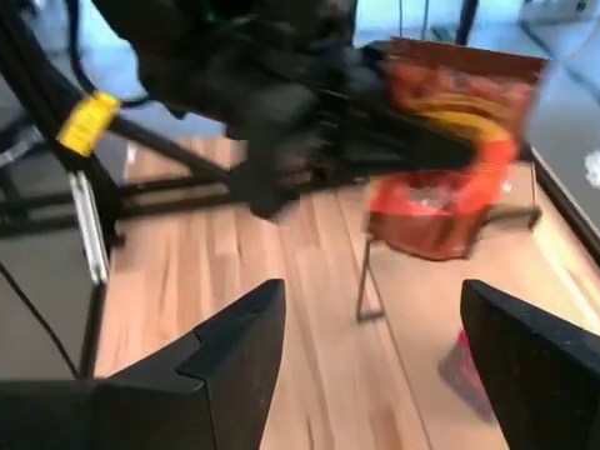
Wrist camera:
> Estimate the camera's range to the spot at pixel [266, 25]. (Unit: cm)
21.7 cm.
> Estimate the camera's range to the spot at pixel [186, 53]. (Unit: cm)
22.9 cm.
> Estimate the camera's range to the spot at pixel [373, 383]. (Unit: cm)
49.2 cm.
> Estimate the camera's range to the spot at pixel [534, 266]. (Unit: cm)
58.6 cm.
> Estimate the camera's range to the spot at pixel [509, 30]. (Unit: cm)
286.6 cm.
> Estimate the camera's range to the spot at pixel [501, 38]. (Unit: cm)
279.9 cm.
